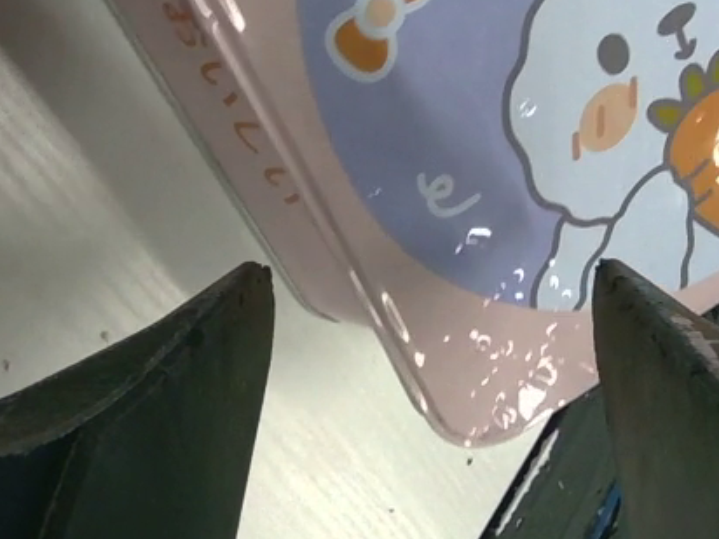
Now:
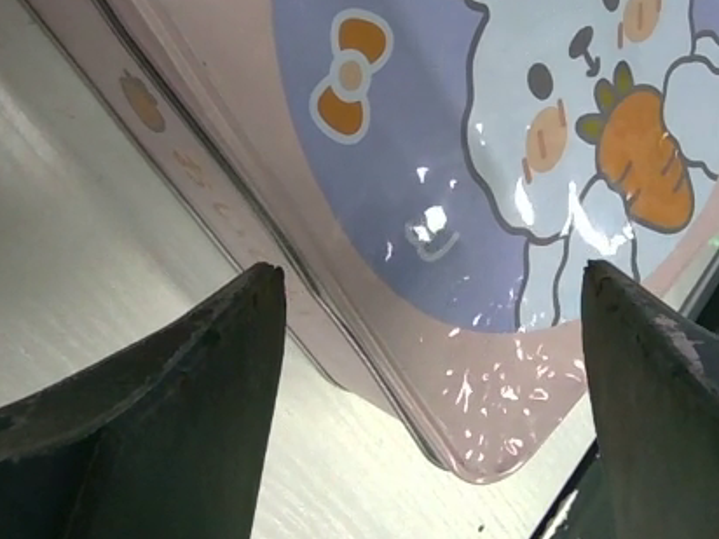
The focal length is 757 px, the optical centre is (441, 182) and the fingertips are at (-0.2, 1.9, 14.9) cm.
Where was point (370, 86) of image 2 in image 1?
[402, 26]
